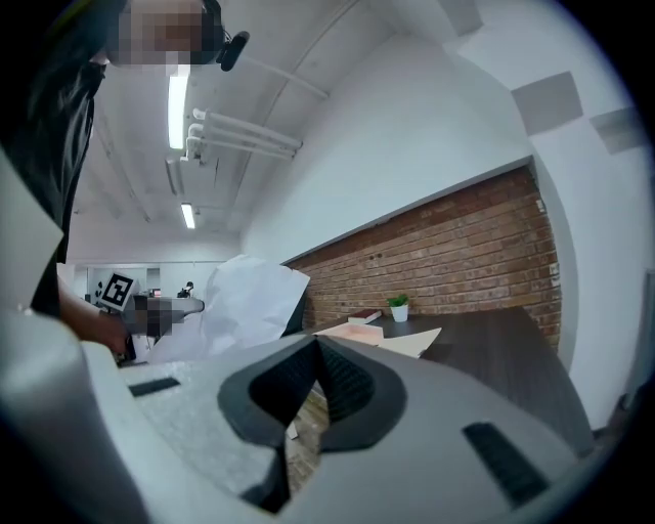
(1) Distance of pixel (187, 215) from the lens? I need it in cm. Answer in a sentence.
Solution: Relative to the camera, pixel (187, 215) sits at a depth of 263.6cm.
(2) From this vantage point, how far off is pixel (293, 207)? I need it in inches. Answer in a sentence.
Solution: In camera coordinates, pixel (293, 207) has a depth of 72.2in.
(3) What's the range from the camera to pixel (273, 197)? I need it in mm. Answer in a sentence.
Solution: From the lens, pixel (273, 197) is about 2331mm away.
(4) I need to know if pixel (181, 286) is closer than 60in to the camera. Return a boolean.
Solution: false
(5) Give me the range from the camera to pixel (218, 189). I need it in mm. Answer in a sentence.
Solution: The distance between the lens and pixel (218, 189) is 2617mm.
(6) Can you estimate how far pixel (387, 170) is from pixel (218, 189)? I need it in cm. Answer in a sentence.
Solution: Pixel (218, 189) and pixel (387, 170) are 316.2cm apart.
